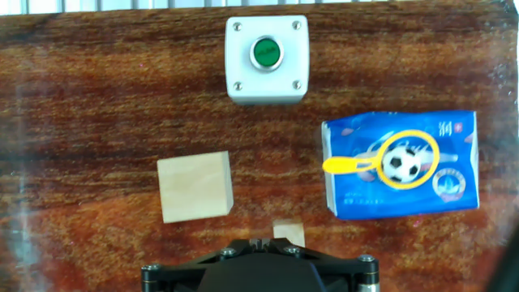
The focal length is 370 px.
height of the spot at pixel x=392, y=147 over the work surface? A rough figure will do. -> approx. 2 in
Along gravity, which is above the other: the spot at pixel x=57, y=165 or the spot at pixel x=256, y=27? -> the spot at pixel x=256, y=27
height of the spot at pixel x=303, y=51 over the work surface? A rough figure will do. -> approx. 3 in
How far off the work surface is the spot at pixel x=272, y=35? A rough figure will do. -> approx. 3 in
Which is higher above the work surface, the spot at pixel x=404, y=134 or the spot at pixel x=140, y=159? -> the spot at pixel x=404, y=134
